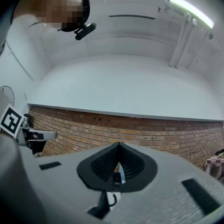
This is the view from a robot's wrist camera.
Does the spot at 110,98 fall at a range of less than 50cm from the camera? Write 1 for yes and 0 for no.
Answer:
0
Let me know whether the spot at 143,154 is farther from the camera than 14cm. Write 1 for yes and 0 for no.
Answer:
0
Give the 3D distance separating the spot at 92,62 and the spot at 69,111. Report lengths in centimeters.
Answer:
122.1cm.
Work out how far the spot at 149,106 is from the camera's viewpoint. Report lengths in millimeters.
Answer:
664mm.
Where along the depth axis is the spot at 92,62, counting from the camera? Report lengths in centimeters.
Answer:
132.8cm.
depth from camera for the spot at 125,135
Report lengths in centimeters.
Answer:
70.4cm.
